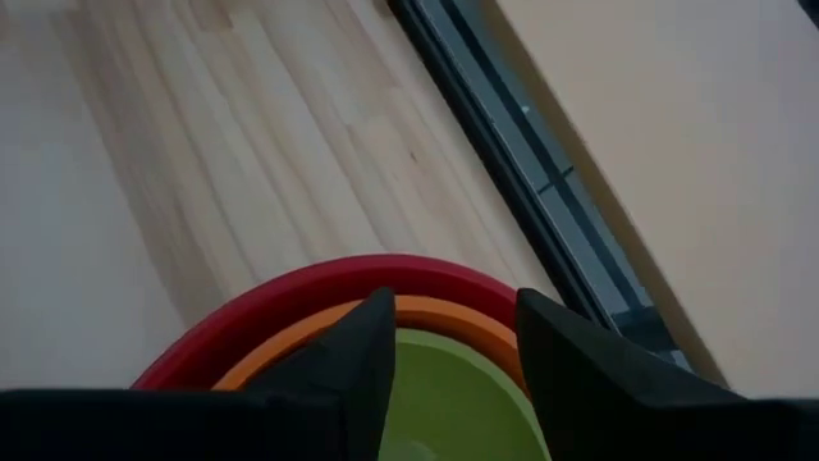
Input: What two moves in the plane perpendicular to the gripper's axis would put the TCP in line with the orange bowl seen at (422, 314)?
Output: Move the gripper 6 mm left and 52 mm down.
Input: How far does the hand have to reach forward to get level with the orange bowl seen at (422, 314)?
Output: About 79 mm, forward only.
